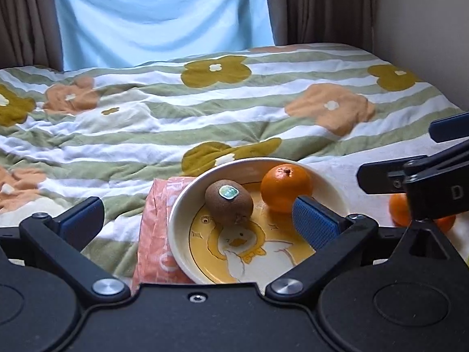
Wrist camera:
If an outpainting tool extended the scene outward past the orange-pink packet at pixel <159, 239>, away from the orange at pixel <286, 188>, which border would grow, right or left? Left
Scanning the picture right to left like Arabic text, which would you reach first, the orange-pink packet at pixel <159, 239> or the orange at pixel <286, 188>? The orange
